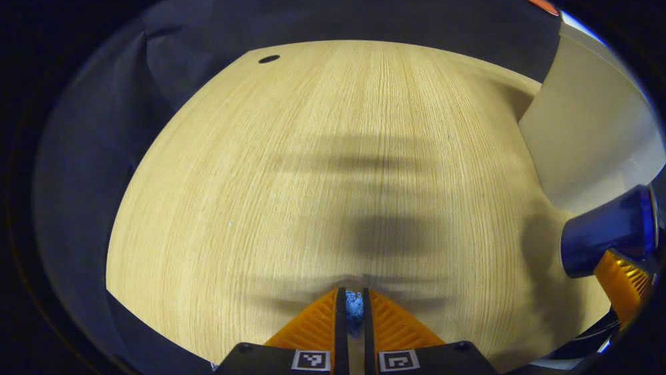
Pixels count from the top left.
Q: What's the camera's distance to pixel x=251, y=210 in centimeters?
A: 20.5 cm.
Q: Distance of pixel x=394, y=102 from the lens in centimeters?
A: 26.6 cm.
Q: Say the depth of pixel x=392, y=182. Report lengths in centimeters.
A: 20.2 cm.
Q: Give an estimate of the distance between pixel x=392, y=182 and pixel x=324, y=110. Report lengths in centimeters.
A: 14.7 cm.
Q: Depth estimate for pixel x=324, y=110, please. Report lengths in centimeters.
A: 26.9 cm.
